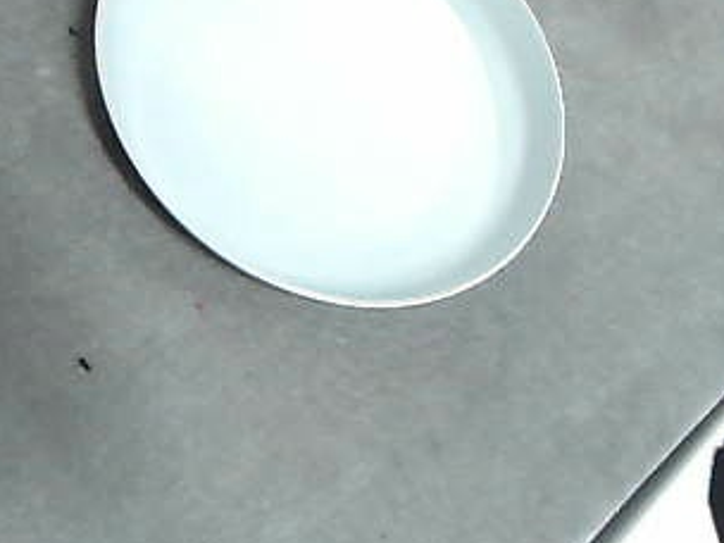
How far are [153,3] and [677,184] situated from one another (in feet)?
0.77

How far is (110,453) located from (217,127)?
123mm

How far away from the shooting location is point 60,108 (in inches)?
14.62

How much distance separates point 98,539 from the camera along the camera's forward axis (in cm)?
33.0

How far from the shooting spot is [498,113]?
1.443 ft

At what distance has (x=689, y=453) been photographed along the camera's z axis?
1.402ft

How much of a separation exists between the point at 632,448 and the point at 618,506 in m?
0.02

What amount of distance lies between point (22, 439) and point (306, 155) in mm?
143

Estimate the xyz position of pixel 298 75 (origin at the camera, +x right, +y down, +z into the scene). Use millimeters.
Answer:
(-24, -75, 410)

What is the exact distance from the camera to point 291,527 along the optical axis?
1.166ft

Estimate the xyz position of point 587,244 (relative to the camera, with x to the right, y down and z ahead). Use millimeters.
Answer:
(91, -11, 441)

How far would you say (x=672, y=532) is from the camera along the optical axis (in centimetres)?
41.2

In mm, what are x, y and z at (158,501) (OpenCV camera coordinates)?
(-64, 72, 341)

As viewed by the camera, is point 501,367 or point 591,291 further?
point 591,291

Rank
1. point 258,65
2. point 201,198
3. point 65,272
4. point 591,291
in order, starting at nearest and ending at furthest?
point 65,272
point 201,198
point 258,65
point 591,291

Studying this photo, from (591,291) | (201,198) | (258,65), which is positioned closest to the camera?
(201,198)

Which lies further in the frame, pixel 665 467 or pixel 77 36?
pixel 665 467

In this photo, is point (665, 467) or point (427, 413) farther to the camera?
point (665, 467)

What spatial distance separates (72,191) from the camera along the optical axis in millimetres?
363

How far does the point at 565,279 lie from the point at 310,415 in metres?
0.12

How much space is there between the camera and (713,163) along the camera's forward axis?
483mm

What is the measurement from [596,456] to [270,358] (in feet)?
0.43

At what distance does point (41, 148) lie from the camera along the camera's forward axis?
36.4 centimetres
